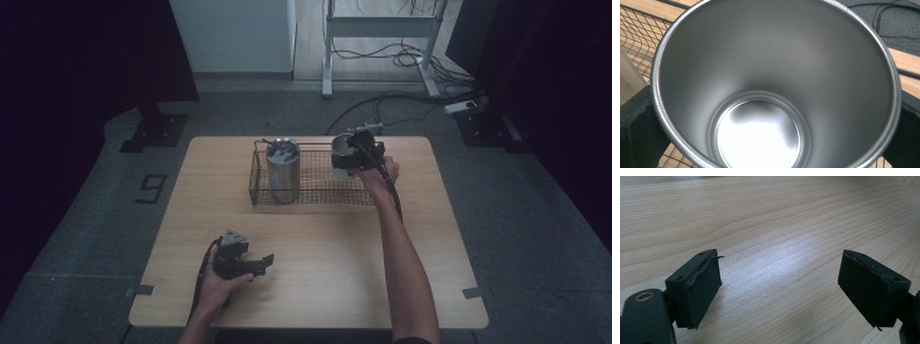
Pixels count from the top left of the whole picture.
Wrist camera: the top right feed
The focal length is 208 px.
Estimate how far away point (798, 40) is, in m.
0.101
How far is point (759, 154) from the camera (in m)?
0.112
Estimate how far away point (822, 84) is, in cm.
10.1
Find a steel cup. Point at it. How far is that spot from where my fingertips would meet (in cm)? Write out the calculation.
Where the fingertips would meet: at (765, 92), depth: about 11.2 cm
Steel cup: at (772, 80), depth: about 12.2 cm
Forward = object depth - fingertip depth = 12.2 - 11.2 = 1.0 cm
Right of the fingertips: about 0.5 cm
Down from the fingertips: about -0.6 cm
Total distance = sqrt(forward^2 + right^2 + down^2) = sqrt(1.0^2 + 0.5^2 + (-0.6)^2) = 1.3 cm
